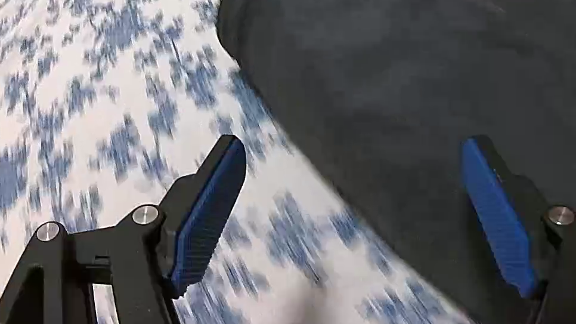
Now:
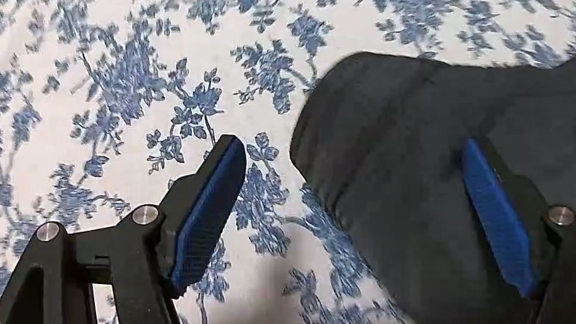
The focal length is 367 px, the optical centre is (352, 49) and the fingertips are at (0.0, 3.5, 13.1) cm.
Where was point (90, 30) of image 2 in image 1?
[96, 7]
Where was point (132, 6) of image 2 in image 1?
out of view
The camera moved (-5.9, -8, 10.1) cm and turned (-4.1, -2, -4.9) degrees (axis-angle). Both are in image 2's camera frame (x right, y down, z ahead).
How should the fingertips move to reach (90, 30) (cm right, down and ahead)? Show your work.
Match in image 1: (96, 7)
Lens distortion: too large to triangulate
Depth by eye ≈ 23.5 cm
Right of the camera ≈ -20.6 cm
Down from the camera ≈ -1.5 cm
From the fingertips = (right, down, depth) - fingertips = (-20.6, -1.5, 23.5) - (0.0, 3.5, 13.1) = (-20.6, -5.0, 10.4) cm
If I closed now, would that point be between the fingertips? no
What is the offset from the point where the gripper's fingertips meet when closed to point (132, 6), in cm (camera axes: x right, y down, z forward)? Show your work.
Match in image 1: out of view, so can't triangulate
Depth by eye ≈ 25.8 cm
Right of the camera ≈ -17.9 cm
Down from the camera ≈ -3.5 cm
From the fingertips = (right, down, depth) - fingertips = (-17.9, -3.5, 25.8) - (0.0, 3.5, 13.1) = (-17.9, -7.0, 12.7) cm
If I closed now, would that point be between the fingertips? no
